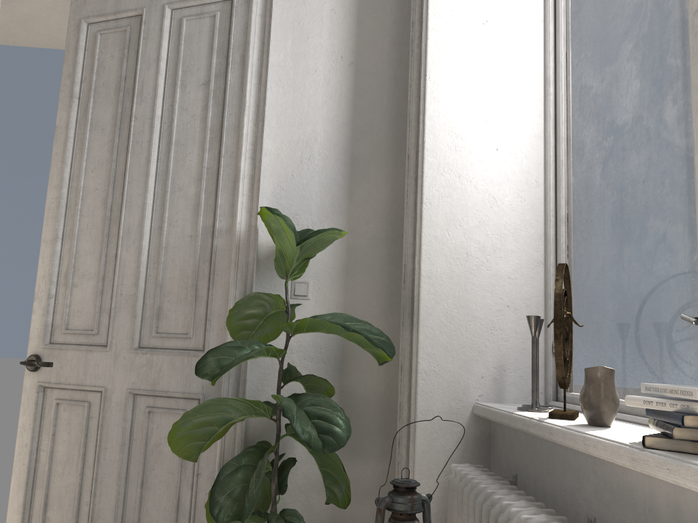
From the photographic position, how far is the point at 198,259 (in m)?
2.57

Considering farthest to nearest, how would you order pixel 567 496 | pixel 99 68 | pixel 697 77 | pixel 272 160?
1. pixel 99 68
2. pixel 272 160
3. pixel 567 496
4. pixel 697 77

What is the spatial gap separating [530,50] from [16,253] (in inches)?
1719

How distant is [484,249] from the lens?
7.22ft

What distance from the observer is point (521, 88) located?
2304 mm

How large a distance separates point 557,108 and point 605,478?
1.42 m

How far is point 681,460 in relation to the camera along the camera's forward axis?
0.96 metres

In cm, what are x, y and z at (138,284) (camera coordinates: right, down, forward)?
(-92, 8, 263)

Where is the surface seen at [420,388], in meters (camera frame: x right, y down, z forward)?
(0.25, 0.43, 2.11)

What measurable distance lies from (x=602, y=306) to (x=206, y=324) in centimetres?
153

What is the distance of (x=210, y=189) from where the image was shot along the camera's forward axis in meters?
2.62

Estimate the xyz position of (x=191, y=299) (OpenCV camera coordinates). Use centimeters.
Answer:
(-67, 14, 255)

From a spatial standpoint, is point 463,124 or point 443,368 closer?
point 443,368

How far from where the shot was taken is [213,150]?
264 cm

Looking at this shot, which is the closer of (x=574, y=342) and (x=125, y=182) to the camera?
(x=574, y=342)

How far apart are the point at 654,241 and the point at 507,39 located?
1.11 meters

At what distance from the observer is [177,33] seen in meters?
2.81

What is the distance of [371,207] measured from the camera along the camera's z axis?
2.57m

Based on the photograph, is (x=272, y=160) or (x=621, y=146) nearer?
(x=621, y=146)

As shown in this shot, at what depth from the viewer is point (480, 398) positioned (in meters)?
2.12

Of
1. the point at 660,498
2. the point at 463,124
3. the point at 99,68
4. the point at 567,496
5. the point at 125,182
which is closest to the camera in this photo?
the point at 660,498

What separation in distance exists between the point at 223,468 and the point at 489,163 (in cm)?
142

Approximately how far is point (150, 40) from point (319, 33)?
0.81 metres
